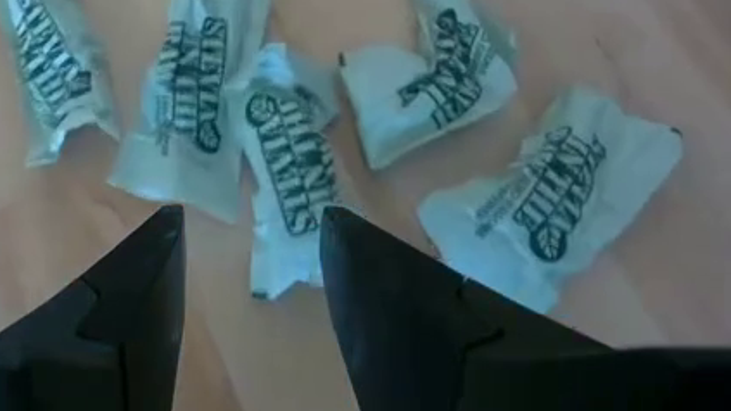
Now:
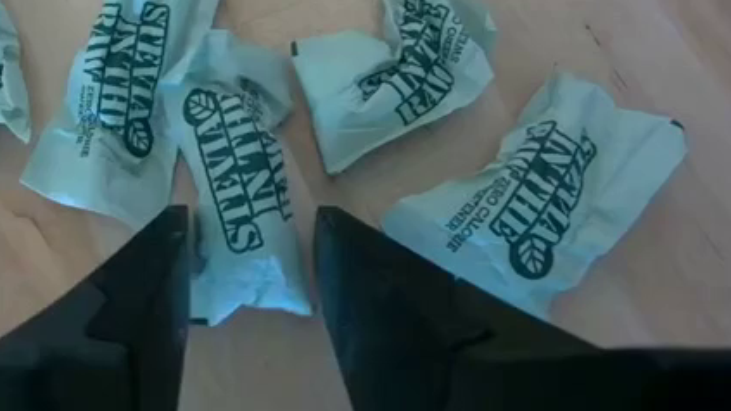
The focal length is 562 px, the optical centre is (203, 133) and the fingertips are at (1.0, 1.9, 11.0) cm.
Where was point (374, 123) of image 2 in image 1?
[411, 126]
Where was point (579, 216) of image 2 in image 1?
[590, 209]
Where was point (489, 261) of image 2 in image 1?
[513, 246]
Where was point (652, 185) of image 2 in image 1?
[652, 184]
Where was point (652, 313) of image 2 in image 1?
[653, 295]
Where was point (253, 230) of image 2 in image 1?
[309, 216]
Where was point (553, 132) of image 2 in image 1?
[569, 136]
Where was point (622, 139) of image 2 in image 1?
[628, 143]
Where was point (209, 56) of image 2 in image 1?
[268, 67]
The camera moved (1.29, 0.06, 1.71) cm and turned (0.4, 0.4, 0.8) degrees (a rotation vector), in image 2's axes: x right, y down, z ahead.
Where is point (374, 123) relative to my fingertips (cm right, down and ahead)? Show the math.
Match in image 1: (411, 126)
Lens distortion: small
Corrected for the turn = (411, 126) rotated by (-0.4, -0.4, -0.8) degrees = (406, 127)
Parallax in x = 406 − 374 = 32 px
Pixels from centre = 406 − 203 = 203 px
Depth = (focal length × move right − pixels from centre × move ahead) ÷ parallax = (562 × 1.29 − 203 × 1.71) ÷ 32 = (724.98 − 347.13) ÷ 32 = 377.85 ÷ 32 = 11.8 cm
Right of the camera = (x − centre x) × depth ÷ focal length = (374 − 203) × 11.8 ÷ 562 = 3.6 cm
Down from the camera = (y − centre y) × depth ÷ focal length = (123 − 133) × 11.8 ÷ 562 = -0.2 cm
Offset = (right, down, depth) − fingertips = (3.6, -0.2, 11.8) − (1.0, 1.9, 11.0) = (2.6, -2.1, 0.8) cm
Is that point where the fingertips would close? no
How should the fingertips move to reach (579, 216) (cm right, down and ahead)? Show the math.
Match in image 1: (590, 209)
Lens distortion: small
Corrected for the turn = (590, 209) rotated by (-0.4, -0.4, -0.8) degrees = (586, 207)
Parallax in y = 207 − 216 = -9 px, too small to triangulate
Depth ≈ 10.1 cm
Right of the camera = (x − centre x) × depth ÷ focal length = (579 − 203) × 10.1 ÷ 562 = 6.8 cm
Down from the camera = (y − centre y) × depth ÷ focal length = (216 − 133) × 10.1 ÷ 562 = 1.5 cm
Offset = (right, down, depth) − fingertips = (6.8, 1.5, 10.1) − (1.0, 1.9, 11.0) = (5.8, -0.4, -0.9) cm
Is that point where the fingertips would close? no
